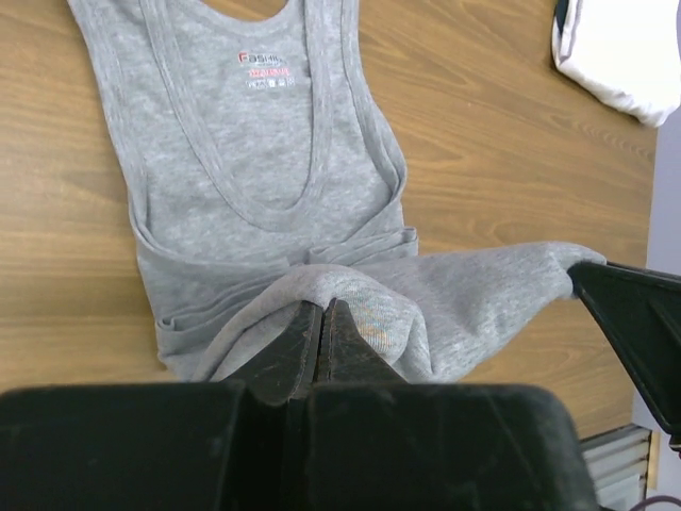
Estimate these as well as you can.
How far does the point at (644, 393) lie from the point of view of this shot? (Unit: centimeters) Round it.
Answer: 18cm
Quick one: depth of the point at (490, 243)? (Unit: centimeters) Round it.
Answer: 43cm
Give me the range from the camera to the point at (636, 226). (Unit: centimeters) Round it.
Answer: 61cm
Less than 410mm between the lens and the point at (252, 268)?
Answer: Yes
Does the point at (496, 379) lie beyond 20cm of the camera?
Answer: Yes
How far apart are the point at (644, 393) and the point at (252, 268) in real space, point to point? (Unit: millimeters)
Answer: 230mm
